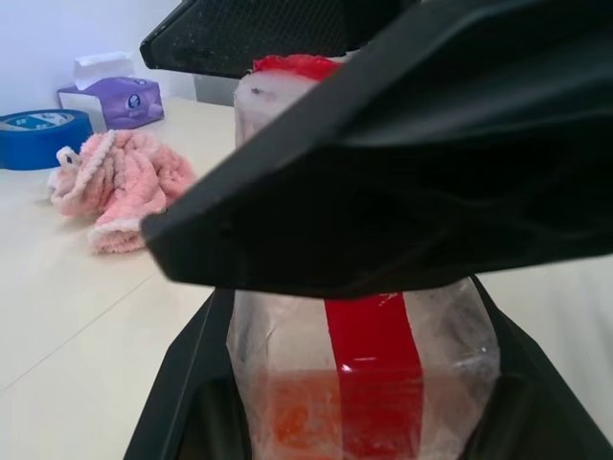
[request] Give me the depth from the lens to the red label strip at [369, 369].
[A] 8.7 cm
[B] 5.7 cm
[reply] [B]
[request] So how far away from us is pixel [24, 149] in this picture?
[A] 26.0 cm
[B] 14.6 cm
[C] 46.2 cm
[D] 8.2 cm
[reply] [C]
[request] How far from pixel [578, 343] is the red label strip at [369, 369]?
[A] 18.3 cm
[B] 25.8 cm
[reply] [B]
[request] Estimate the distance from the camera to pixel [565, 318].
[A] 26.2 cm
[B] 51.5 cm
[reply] [A]
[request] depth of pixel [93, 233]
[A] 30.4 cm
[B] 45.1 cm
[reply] [A]
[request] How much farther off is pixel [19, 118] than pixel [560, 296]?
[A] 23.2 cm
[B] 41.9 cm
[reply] [A]
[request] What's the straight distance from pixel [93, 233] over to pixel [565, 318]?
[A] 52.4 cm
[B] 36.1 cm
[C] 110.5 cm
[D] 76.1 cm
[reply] [B]
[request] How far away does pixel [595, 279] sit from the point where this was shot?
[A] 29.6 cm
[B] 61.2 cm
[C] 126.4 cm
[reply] [A]
